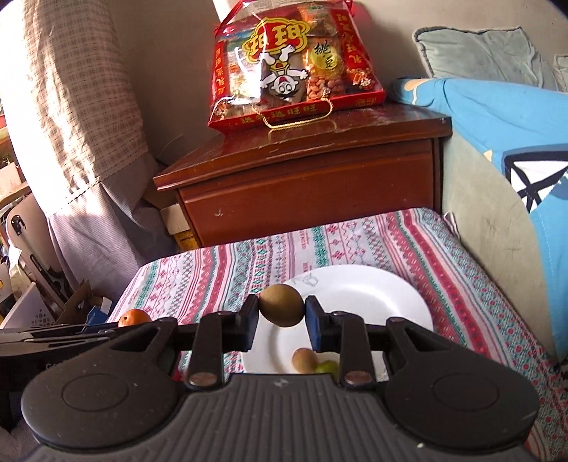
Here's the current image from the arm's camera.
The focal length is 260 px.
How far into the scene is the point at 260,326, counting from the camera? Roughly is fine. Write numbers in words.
Twenty-nine centimetres
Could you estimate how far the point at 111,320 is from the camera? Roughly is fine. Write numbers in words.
Thirty-eight centimetres
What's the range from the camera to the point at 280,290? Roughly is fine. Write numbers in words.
Fourteen centimetres
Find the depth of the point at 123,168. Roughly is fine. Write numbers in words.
Fifty-six centimetres
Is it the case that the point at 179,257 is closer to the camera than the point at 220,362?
No
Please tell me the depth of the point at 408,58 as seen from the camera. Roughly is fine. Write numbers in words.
Fifty-six centimetres
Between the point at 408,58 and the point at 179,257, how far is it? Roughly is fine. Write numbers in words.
Seventy-eight centimetres
